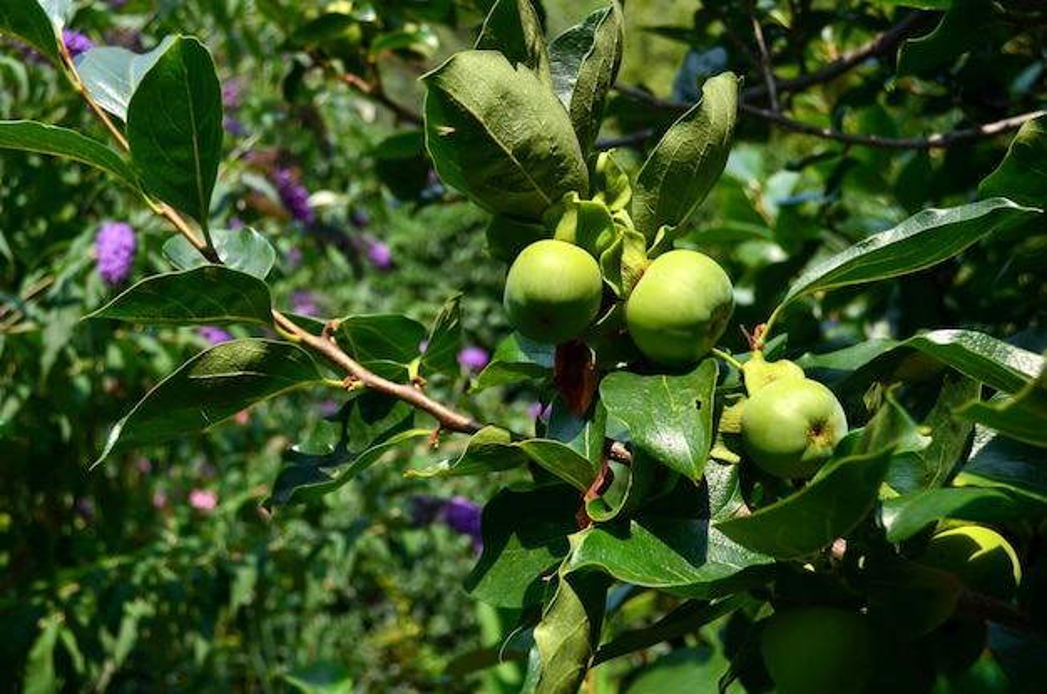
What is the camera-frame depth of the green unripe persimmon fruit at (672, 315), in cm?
52.2
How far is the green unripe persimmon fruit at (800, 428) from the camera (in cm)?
48.8
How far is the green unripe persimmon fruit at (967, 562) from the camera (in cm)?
55.7
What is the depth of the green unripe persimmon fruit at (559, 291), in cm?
52.2
